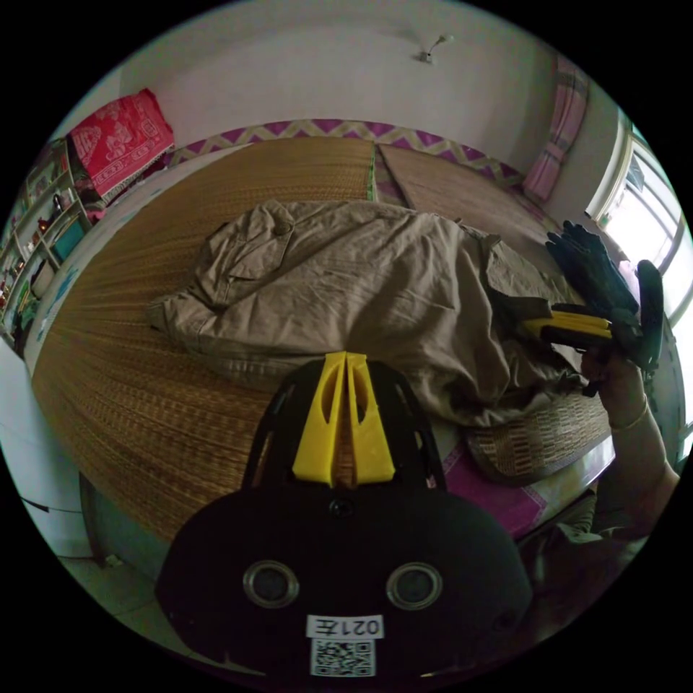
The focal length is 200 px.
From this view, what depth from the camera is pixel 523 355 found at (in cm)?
22.5

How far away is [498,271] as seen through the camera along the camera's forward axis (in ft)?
0.988
